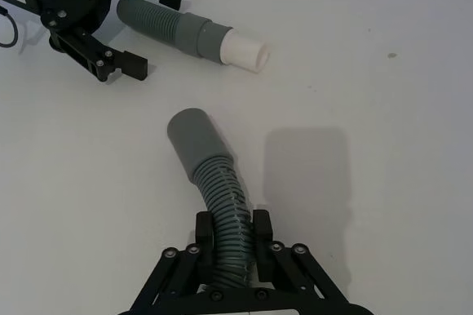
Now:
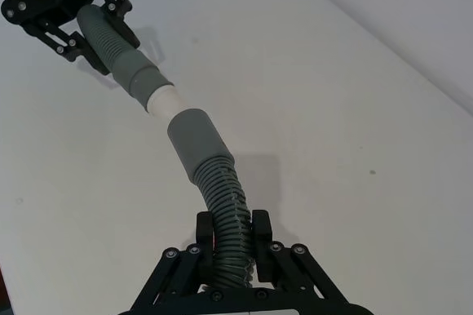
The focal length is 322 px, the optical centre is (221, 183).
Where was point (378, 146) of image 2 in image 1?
[381, 13]
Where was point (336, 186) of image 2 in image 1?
[331, 77]
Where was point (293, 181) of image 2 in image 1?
[271, 87]
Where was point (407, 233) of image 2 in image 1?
[450, 110]
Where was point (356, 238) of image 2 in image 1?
[375, 135]
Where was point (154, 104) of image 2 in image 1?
moved
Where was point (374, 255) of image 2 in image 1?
[406, 151]
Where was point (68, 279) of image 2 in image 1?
[7, 276]
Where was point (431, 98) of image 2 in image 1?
out of view
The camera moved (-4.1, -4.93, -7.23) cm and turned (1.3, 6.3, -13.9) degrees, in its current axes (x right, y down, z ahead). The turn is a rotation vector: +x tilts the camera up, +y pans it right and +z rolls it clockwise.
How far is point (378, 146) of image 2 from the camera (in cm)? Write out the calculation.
Same point in image 1: (381, 13)
Lens distortion: small
With the camera's turn undone = (381, 13) rotated by (-1.3, -6.3, 13.9) degrees = (370, 67)
Disparity in y = 67 − 146 = -79 px
Pixels from centre = 67 − 183 = -116 px
Depth = (focal length × move down − pixels from centre × move ahead) / disparity = (322 × (-4.93) − (-116) × (-7.23)) / (-79) = (-1587.46 − 838.68) / (-79) = -2426.14 / (-79) = 30.7 cm
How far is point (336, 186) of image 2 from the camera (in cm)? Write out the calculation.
Same point in image 1: (331, 77)
Lens distortion: small
With the camera's turn undone = (331, 77) rotated by (-1.3, -6.3, 13.9) degrees = (313, 113)
Disparity in y = 113 − 186 = -73 px
Pixels from centre = 113 − 183 = -70 px
Depth = (focal length × move down − pixels from centre × move ahead) / disparity = (322 × (-4.93) − (-70) × (-7.23)) / (-73) = (-1587.46 − 506.1) / (-73) = -2093.56 / (-73) = 28.7 cm
